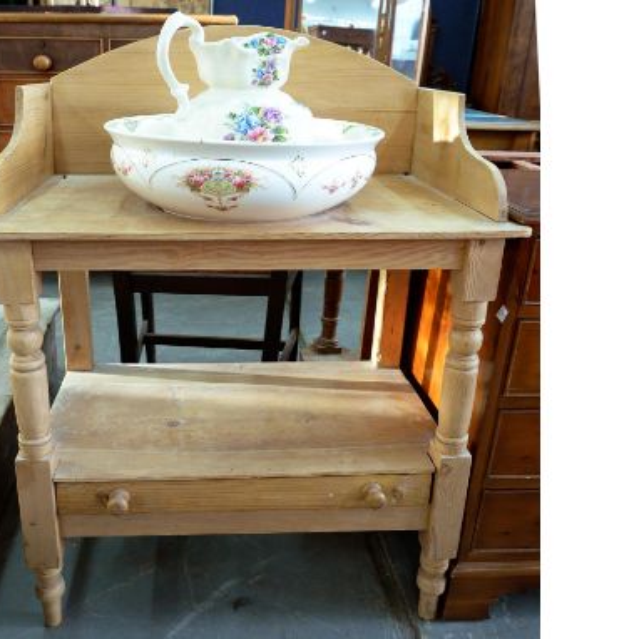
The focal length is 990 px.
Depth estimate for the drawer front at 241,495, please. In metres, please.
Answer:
Roughly 1.61 metres.
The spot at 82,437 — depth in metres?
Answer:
1.68 metres or so.
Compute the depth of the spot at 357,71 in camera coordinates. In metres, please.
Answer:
Depth: 1.69 metres.
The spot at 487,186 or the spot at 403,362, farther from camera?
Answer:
The spot at 403,362, I'd say.
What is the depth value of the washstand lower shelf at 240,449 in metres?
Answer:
Around 1.66 metres.
